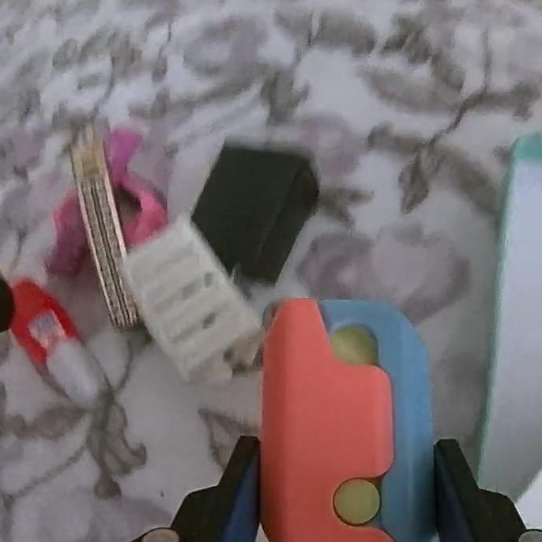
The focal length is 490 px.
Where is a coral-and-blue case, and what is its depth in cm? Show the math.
Position in the image: (341, 445)
Edges: (261, 445), (433, 443)
Span in pixels = sqrt((433 - 261)**2 + (445 - 443)**2) = 172 px
True span ~ 3.8 cm
Depth = focal length * true span / span in pixels = 490 * 3.8 / 172 = 10.8 cm
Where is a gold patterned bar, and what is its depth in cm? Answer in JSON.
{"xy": [103, 239], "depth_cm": 17.9}
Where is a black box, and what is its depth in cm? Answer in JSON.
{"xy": [254, 207], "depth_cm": 18.1}
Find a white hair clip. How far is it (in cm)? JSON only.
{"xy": [190, 310], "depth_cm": 14.8}
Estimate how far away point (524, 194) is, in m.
0.194
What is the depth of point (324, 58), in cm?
24.7
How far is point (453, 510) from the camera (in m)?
0.090
